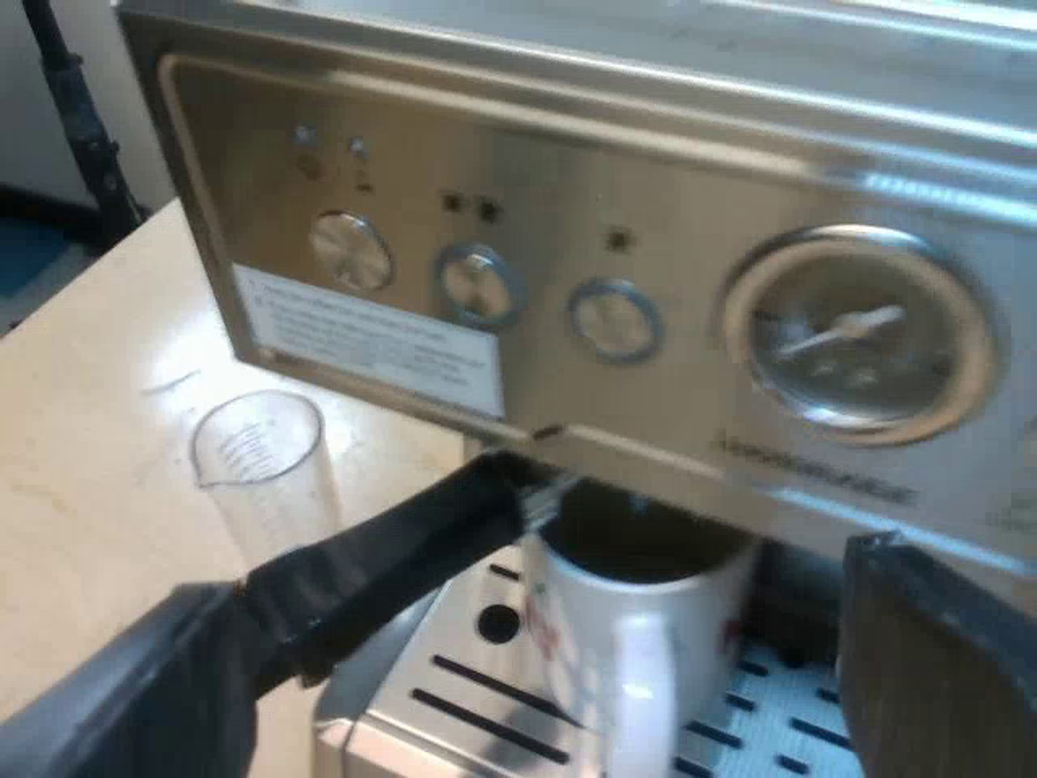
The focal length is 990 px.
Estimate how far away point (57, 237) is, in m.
1.657
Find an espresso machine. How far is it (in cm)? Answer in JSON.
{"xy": [648, 195], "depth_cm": 16.9}
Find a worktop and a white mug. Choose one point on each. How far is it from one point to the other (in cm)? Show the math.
Worktop: pixel (98, 406), depth: about 57.5 cm
White mug: pixel (632, 632), depth: about 29.6 cm
Offset in the image plane: about 28.9 cm
Depth offset = 57.5 - 29.6 = 27.9 cm
Total distance = sqrt(offset in the image plane^2 + depth offset^2) = sqrt(28.9^2 + 27.9^2) = 40.2 cm
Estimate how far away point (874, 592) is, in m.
0.101
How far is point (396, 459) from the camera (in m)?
0.535
